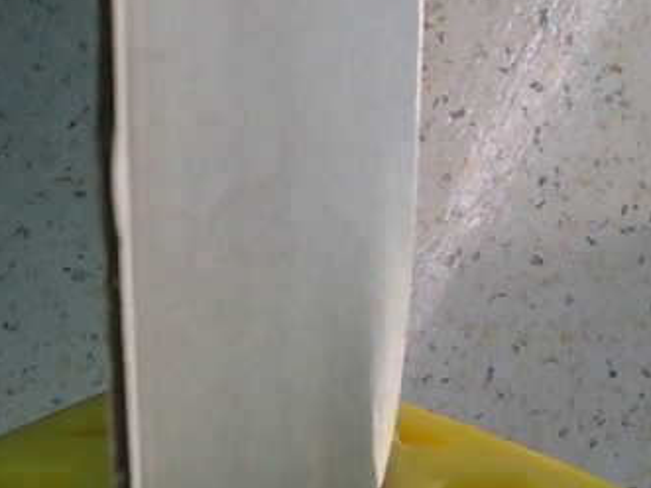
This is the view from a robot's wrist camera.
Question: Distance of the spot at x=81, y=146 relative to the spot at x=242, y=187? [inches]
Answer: 5.3

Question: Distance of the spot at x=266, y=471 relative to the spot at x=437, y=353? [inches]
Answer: 6.0

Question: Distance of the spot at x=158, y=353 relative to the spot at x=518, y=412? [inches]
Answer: 7.0

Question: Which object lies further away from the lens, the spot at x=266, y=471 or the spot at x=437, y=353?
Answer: spot at x=437, y=353

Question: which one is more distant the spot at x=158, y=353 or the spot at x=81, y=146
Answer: spot at x=81, y=146

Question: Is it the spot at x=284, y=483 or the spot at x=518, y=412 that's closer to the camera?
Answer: spot at x=284, y=483

